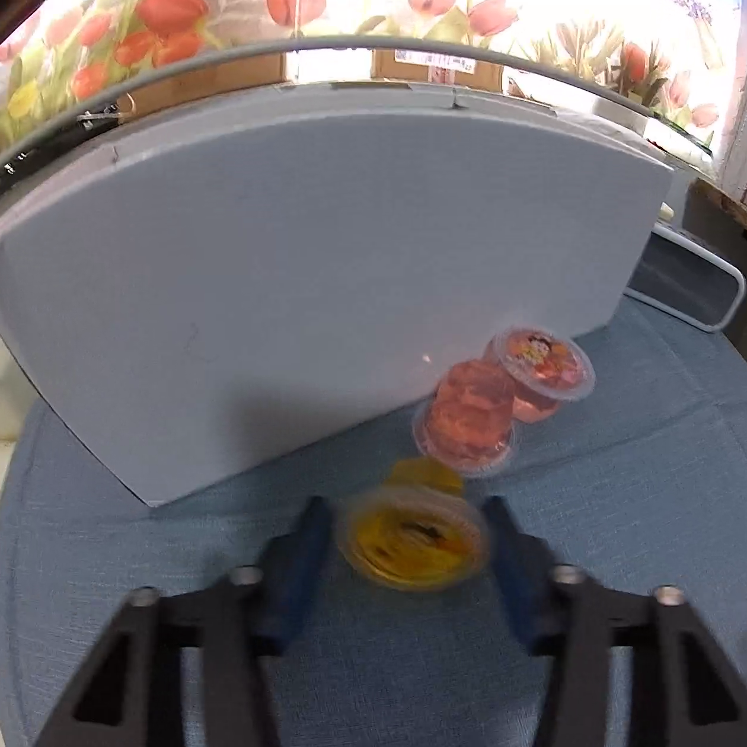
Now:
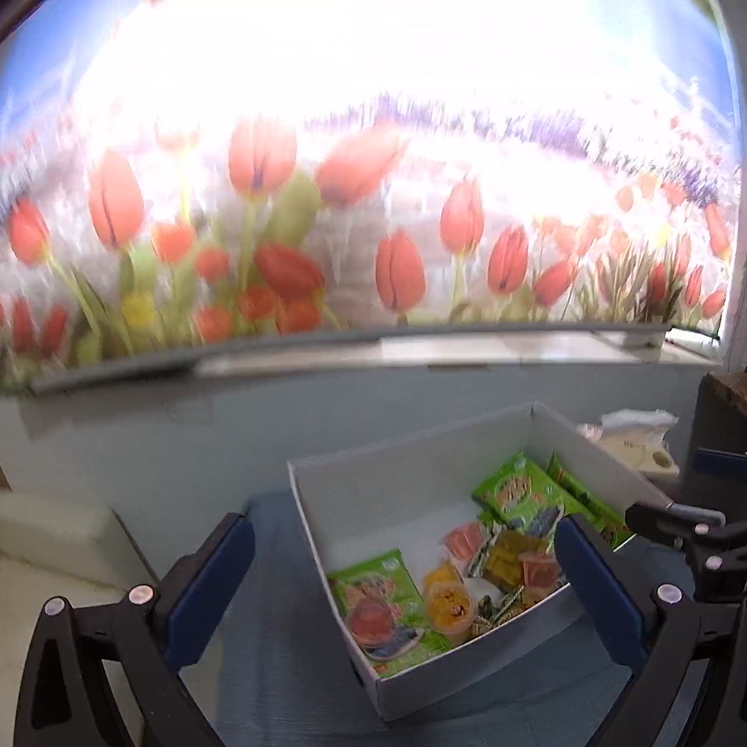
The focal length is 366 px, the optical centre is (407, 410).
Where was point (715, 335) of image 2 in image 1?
[706, 148]
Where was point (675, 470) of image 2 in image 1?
[667, 209]
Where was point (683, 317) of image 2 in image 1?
[668, 111]
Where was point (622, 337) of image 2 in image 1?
[593, 100]
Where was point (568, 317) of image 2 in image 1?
[517, 53]
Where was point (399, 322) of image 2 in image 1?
[293, 36]
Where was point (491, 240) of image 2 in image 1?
out of view
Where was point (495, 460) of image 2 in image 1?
hidden
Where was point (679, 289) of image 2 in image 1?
[663, 80]
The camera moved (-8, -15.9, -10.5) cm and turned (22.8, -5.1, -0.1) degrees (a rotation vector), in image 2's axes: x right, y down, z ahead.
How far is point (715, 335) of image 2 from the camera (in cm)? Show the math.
Match in image 1: (706, 148)
Lens distortion: too large to triangulate
Depth by eye ≈ 59.4 cm
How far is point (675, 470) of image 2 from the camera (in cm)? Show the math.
Match in image 1: (667, 209)
Lens distortion: too large to triangulate
Depth by eye ≈ 36.8 cm
